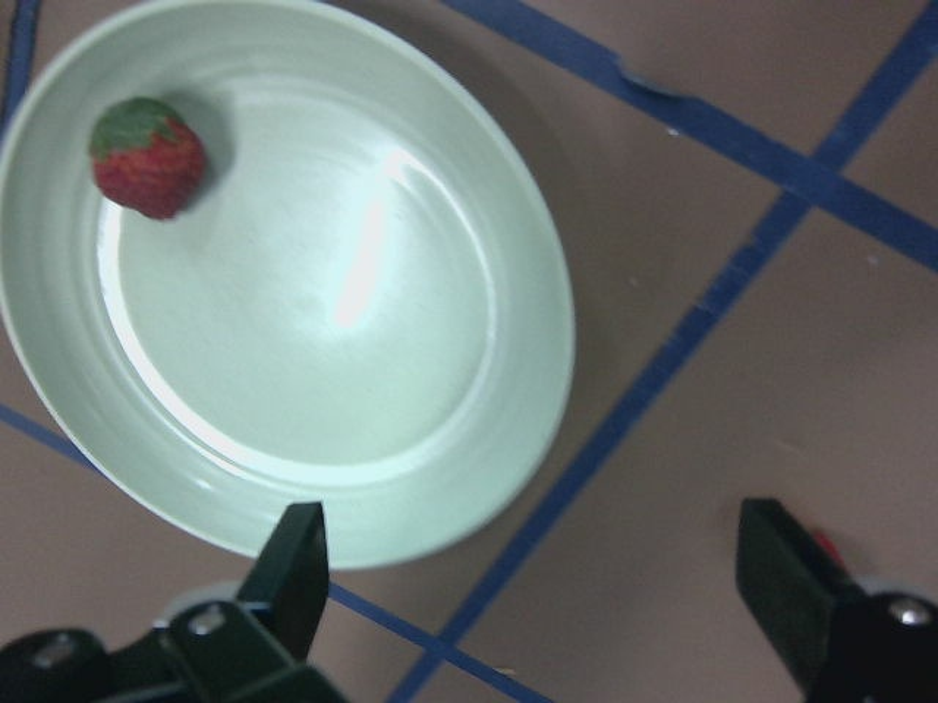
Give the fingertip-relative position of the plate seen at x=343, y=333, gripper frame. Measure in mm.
Travel 60 mm to the left, 28 mm up and 79 mm forward.

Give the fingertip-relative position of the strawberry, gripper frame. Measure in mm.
Travel 107 mm to the left, 84 mm up and 52 mm forward.

